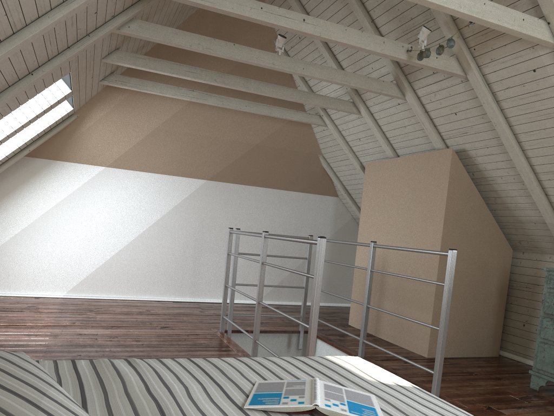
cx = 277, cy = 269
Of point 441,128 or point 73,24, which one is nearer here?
point 73,24

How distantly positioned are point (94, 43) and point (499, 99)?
2.39 metres

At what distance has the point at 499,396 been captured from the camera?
276 centimetres

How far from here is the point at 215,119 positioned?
458 cm

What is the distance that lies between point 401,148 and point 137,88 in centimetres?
224

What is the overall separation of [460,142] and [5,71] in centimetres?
285

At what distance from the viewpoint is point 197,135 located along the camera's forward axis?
4639 millimetres

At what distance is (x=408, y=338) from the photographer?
3.75 m

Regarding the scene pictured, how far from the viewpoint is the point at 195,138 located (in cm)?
466

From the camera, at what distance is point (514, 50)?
8.49 ft

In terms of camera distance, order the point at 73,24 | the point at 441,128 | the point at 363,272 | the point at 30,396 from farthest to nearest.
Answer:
the point at 363,272, the point at 441,128, the point at 73,24, the point at 30,396

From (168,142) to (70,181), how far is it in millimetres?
1004

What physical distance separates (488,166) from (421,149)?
598 mm

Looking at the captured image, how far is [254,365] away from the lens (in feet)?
4.34

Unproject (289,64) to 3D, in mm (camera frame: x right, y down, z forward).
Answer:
(83, -1339, 3099)

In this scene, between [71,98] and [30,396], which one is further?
[71,98]

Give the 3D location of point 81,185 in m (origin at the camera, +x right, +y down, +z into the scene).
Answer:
(-1.88, -0.81, 4.57)

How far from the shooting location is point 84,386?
104 centimetres

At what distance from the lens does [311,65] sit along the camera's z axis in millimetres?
3156

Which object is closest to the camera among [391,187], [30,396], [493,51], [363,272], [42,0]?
[30,396]

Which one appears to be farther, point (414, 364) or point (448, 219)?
point (448, 219)

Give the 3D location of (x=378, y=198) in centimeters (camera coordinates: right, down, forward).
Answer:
(91, -64, 425)

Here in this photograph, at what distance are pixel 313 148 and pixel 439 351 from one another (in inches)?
120
